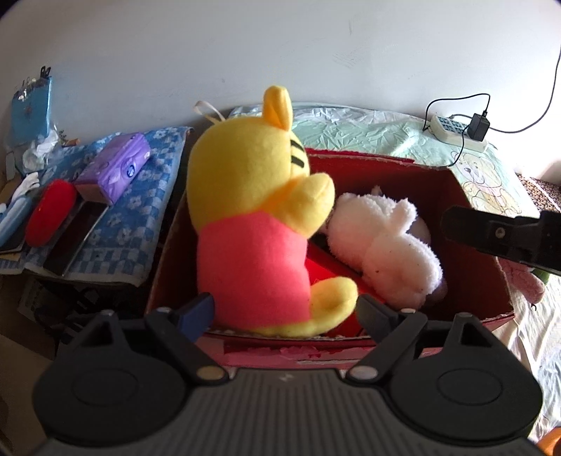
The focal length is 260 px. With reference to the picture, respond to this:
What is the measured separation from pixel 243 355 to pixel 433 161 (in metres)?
0.527

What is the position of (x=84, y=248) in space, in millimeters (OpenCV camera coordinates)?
(-336, 24, 331)

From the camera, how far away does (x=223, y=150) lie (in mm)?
161

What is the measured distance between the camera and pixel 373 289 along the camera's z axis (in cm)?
21.9

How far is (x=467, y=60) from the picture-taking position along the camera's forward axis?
0.445 metres

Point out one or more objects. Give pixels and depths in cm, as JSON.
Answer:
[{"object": "red cardboard box", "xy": [491, 281], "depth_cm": 18.2}]

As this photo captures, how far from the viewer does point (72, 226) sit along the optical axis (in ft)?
1.146

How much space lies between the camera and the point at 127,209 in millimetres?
386

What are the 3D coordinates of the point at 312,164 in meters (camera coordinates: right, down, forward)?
(0.024, -0.071, 0.262)

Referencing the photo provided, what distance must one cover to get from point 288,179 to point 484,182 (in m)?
0.531

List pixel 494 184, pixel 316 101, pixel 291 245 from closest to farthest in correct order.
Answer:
1. pixel 291 245
2. pixel 494 184
3. pixel 316 101

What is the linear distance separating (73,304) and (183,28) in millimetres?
969

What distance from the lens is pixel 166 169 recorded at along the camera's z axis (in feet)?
1.466

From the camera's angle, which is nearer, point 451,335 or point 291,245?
point 451,335

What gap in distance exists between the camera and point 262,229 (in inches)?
5.88

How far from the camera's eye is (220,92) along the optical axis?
0.557m

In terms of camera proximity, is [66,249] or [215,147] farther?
[66,249]

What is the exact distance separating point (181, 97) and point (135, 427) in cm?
68.9
